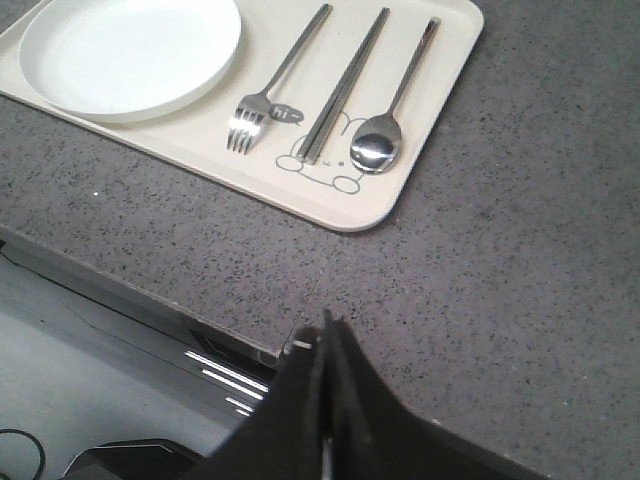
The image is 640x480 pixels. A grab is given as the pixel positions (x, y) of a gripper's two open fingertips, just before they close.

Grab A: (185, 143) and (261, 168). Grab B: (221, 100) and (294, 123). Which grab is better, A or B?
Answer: B

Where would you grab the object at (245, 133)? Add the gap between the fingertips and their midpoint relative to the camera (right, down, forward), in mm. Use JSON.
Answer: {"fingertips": [[233, 103], [283, 120]], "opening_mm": 45, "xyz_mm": [-47, -93, 392]}

